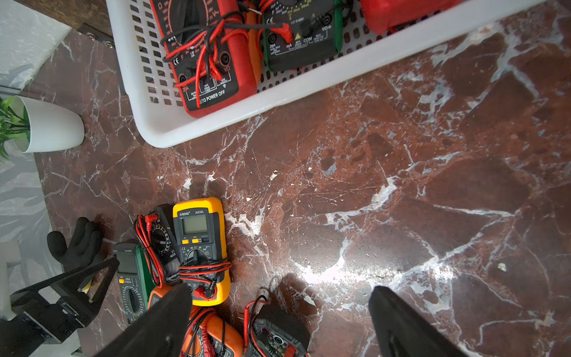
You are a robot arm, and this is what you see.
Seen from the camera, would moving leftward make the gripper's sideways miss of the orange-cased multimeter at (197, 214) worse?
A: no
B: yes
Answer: A
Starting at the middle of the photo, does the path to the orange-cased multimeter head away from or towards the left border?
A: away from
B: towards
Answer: B
